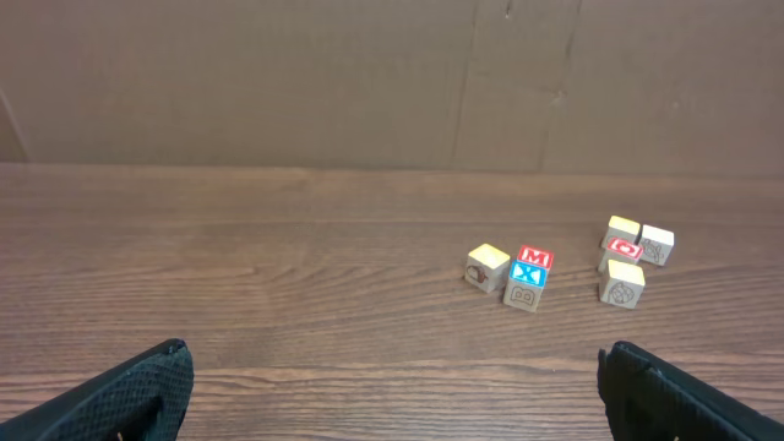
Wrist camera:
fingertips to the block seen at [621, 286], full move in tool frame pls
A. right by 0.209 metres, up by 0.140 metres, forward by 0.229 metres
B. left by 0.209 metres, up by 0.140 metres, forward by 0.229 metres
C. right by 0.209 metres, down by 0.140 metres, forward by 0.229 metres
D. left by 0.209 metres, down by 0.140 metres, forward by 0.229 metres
C
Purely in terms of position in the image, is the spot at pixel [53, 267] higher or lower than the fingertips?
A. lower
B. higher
B
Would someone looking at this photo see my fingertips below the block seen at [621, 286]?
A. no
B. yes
B
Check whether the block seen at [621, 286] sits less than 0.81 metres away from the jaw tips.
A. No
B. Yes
B
